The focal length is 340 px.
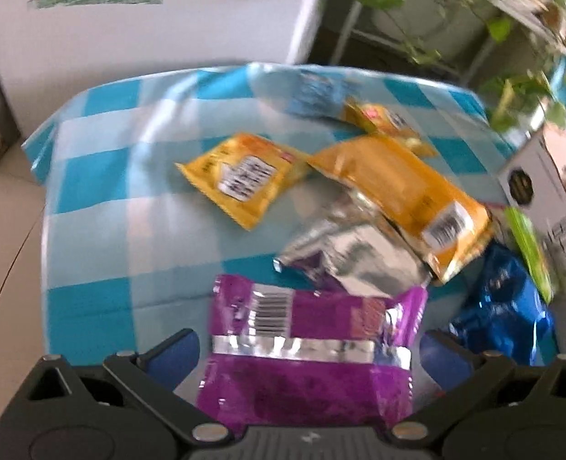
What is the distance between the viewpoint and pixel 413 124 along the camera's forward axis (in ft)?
1.090

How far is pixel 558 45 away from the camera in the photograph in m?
0.239

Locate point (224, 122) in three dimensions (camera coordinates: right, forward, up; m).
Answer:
(-0.050, 0.274, 0.091)

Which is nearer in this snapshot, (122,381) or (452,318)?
(122,381)

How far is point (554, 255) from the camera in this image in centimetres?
22.5

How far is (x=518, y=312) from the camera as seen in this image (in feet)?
0.534

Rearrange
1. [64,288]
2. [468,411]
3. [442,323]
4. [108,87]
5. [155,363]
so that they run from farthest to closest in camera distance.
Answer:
[108,87], [442,323], [64,288], [155,363], [468,411]

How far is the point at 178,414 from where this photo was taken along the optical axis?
0.209 feet

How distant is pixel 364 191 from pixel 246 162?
0.082 meters

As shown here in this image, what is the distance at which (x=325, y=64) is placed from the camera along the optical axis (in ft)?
1.938

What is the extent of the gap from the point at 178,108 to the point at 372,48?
0.487 m

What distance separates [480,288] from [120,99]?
33.5 centimetres

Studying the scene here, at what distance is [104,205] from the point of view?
206 mm

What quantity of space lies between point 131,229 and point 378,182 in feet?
0.517

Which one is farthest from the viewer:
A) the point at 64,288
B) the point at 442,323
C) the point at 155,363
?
the point at 442,323

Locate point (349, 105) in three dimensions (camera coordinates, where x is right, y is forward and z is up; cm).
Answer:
(5.9, 29.2, 11.4)

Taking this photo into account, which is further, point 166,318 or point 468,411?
point 166,318

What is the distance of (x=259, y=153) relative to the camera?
233 millimetres

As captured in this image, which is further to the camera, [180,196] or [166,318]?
[180,196]

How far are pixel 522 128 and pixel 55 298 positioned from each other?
587mm

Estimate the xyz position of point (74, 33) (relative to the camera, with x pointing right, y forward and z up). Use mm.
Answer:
(-278, 326, 260)

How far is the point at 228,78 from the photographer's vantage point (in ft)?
1.025

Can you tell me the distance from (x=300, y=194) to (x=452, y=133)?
0.225 m
